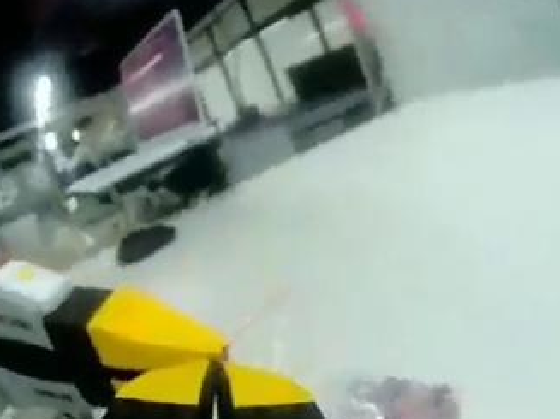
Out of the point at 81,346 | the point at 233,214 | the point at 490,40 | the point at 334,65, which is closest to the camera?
the point at 81,346

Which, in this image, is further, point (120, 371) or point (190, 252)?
point (190, 252)

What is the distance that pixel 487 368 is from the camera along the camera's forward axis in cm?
15.3

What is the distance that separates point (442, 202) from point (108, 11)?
0.732 meters

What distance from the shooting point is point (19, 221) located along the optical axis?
348.2cm

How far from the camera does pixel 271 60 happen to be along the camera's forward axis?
414.1 cm

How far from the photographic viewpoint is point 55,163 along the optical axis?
12.919 ft

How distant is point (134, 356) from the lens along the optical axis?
0.106 m

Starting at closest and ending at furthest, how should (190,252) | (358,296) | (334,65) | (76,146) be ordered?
(358,296)
(190,252)
(334,65)
(76,146)

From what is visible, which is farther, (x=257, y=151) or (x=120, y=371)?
(x=257, y=151)

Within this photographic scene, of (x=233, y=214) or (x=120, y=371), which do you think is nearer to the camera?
(x=120, y=371)

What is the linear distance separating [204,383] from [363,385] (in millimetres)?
117

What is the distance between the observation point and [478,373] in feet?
0.500

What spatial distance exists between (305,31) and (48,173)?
355.1 centimetres

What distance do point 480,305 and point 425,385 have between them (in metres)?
0.070

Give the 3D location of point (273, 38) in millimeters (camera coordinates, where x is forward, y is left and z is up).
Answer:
(3971, 14, 2013)

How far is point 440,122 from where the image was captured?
2.448ft

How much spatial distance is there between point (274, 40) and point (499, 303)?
4.298 m

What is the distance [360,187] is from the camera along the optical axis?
508mm

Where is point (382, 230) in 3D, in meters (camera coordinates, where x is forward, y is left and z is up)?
(0.351, -0.103, -0.020)

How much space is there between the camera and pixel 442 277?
24.3 cm

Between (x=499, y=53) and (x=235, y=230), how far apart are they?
2.537m

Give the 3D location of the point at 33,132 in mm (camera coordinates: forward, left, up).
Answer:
(3719, 3052, 977)
